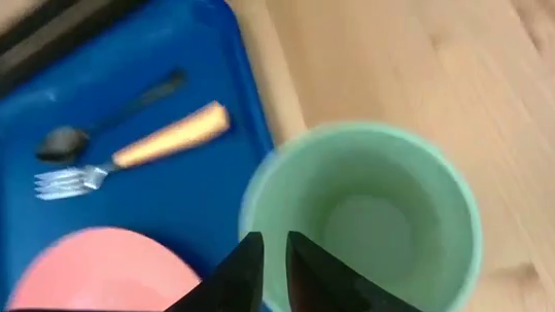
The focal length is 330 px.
### how far left-right is the pale green cup at (362,222) relative to the hand
Report lengths in centimetres.
Right: 6.7 cm.

### find the forward offset of the pale green cup at (362,222) from the fingertips along the tool axis
Report lengths in centimetres.
Around 9.9 cm.

